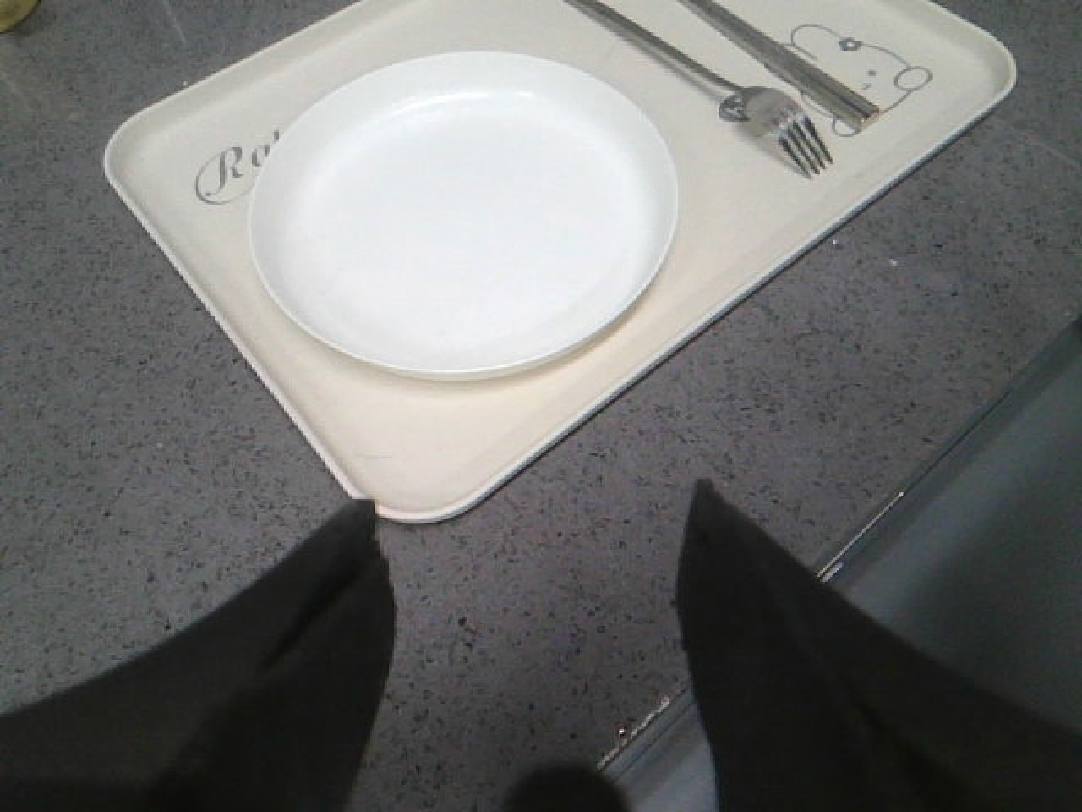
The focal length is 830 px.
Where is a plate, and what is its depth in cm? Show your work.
Location: (464, 212)
Edge pixels: (249, 215), (675, 215)
Size in pixels = 675 - 249 = 426 px
Actual size ~ 18.3 cm
Distance = focal length * actual size / size in pixels = 830 * 18.3 / 426 = 35.7 cm
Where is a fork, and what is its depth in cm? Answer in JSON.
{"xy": [771, 110], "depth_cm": 39.3}
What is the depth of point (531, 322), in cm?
34.0
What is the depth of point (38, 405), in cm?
33.2
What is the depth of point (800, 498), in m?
0.297
